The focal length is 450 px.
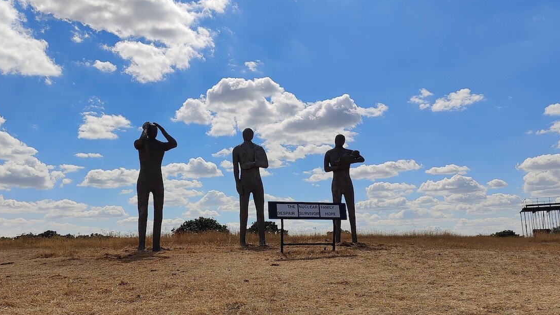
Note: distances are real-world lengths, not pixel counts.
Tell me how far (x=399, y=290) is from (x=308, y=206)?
5796 millimetres

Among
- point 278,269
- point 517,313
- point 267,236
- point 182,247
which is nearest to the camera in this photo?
point 517,313

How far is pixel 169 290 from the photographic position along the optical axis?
6.62 m

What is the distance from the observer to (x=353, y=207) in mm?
14662

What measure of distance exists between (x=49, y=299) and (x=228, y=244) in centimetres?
960

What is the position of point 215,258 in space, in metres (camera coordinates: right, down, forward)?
(-1.53, 2.39, 10.41)

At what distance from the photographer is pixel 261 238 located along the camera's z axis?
14.2 meters

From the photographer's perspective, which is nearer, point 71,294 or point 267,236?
point 71,294

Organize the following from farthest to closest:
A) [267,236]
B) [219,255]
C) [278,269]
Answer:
[267,236] > [219,255] > [278,269]

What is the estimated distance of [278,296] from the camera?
627 cm

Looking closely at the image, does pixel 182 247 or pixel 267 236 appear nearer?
pixel 182 247

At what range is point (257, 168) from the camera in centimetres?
1424

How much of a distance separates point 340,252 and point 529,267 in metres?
4.39

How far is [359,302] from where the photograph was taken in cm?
606

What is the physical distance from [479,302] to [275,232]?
592 inches

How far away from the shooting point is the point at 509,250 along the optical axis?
13.3 metres

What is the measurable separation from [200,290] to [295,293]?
4.69ft

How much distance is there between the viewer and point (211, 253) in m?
11.8

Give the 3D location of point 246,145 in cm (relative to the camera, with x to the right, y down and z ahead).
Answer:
(-109, -36, 1433)

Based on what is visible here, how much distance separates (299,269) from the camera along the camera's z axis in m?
8.72

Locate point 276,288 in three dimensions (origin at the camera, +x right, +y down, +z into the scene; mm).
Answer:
(-62, 1999, 6769)

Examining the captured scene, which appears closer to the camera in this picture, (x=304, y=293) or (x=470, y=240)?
(x=304, y=293)

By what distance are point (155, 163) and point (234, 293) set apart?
23.3 feet
